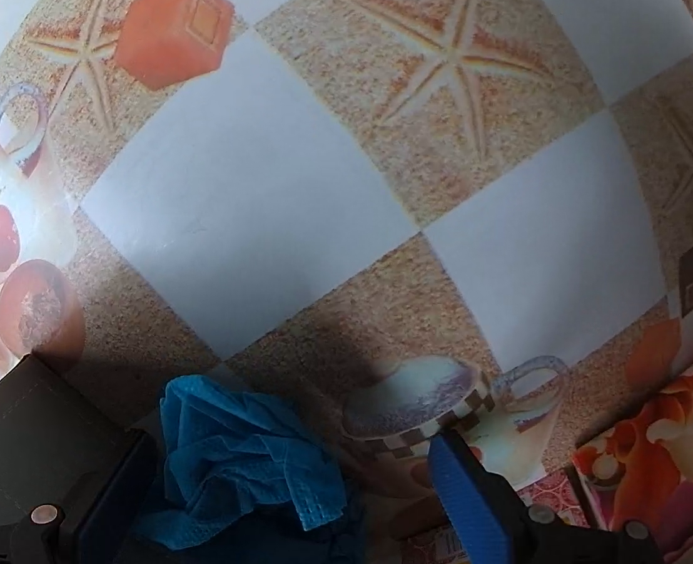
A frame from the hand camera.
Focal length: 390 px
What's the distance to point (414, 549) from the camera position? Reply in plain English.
Roughly 12.0 centimetres from the viewpoint.
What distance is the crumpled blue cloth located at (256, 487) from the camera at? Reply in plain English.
The crumpled blue cloth located at (256, 487) sits about 7.6 centimetres away.
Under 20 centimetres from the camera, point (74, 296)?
yep
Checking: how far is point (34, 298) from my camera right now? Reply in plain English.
It's roughly 8.2 centimetres from the lens.
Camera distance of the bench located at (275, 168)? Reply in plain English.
Its depth is about 7.1 centimetres.
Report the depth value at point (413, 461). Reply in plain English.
10.1 centimetres, roughly.
